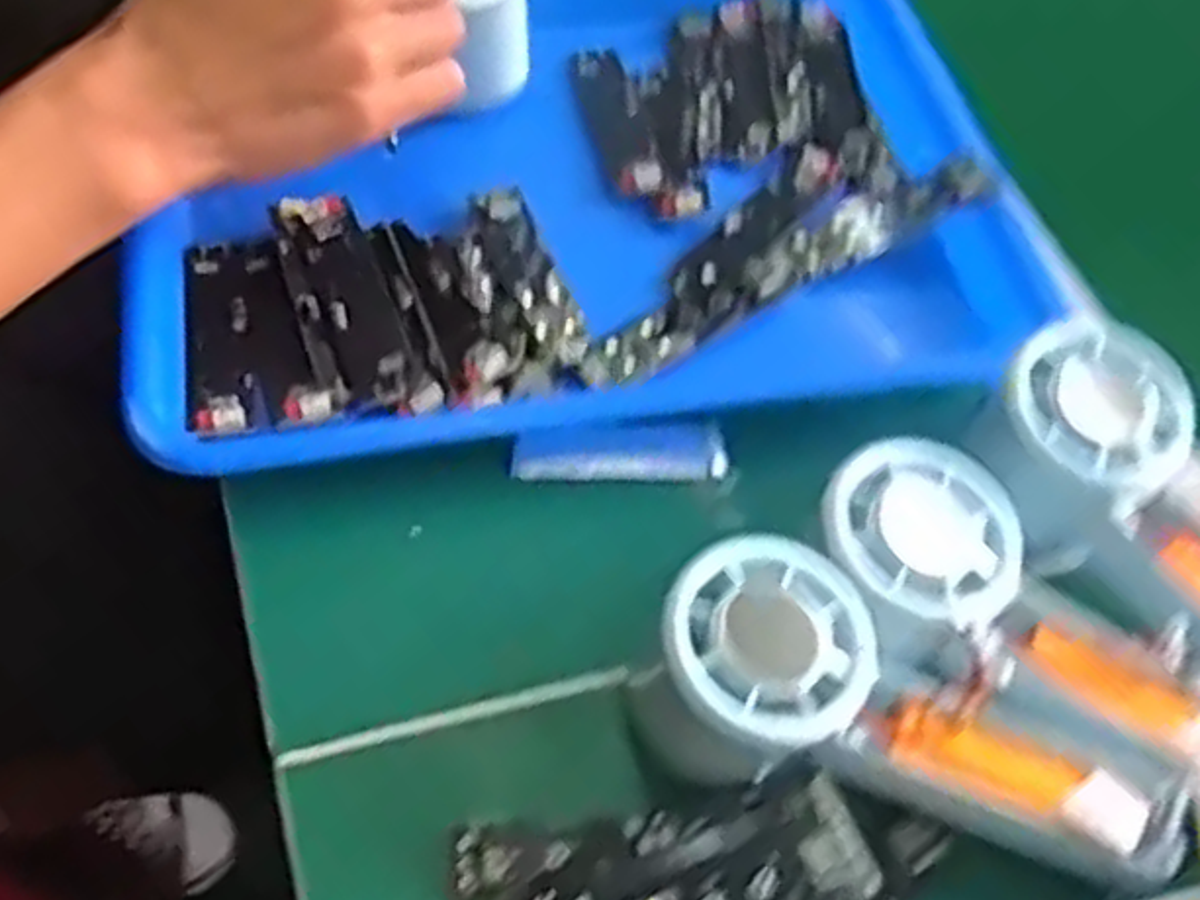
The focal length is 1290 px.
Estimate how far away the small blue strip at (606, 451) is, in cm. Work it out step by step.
Edge pixels: (511, 451), (727, 451)
Actual span: about 7.5 cm
Span in the image = 727 - 511 = 216 px
Distance = focal length * actual span / span in the image = 1290 * 7.5 / 216 = 44.8 cm
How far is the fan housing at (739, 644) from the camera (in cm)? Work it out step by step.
Edge pixels: (755, 533), (755, 781)
Actual span: about 7.2 cm
Span in the image = 781 - 533 = 248 px
Distance = focal length * actual span / span in the image = 1290 * 7.2 / 248 = 37.5 cm
